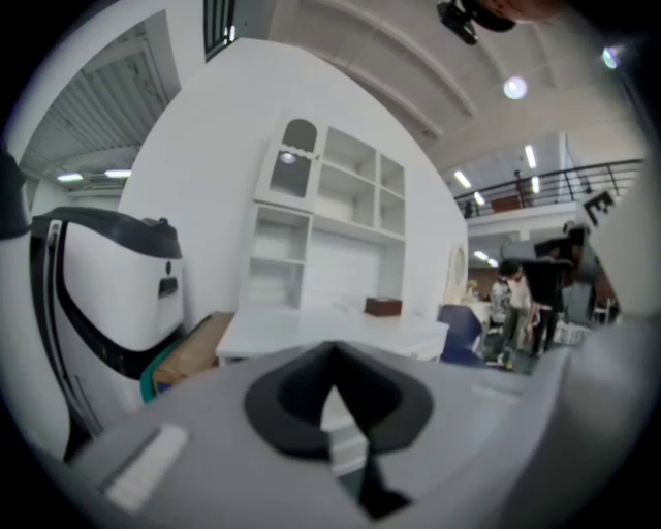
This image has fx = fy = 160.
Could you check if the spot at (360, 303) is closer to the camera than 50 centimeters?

no

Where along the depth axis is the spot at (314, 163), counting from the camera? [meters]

0.734 meters

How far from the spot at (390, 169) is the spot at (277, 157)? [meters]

0.918 meters

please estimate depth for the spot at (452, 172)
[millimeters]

4499 millimeters

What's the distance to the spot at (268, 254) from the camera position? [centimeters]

88.1 centimeters

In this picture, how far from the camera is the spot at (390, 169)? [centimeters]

111.6 centimeters

